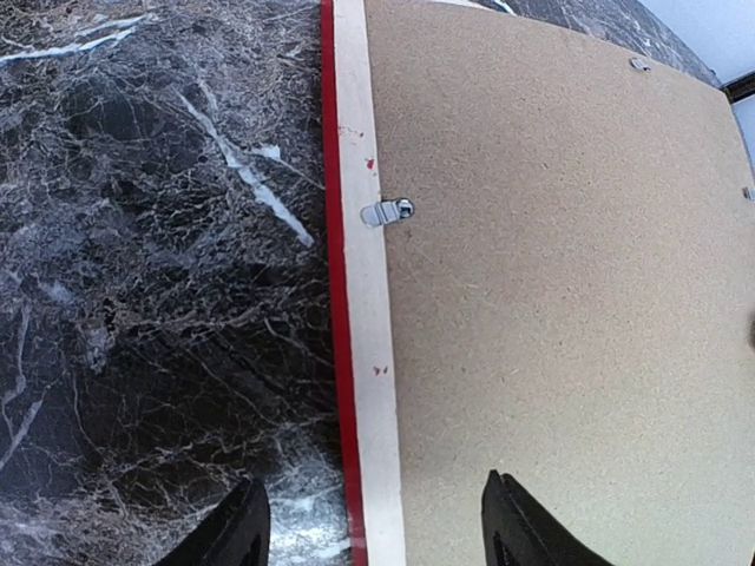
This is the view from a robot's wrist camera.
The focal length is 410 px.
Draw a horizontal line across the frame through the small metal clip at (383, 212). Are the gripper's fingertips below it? yes
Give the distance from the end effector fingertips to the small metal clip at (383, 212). 10 cm
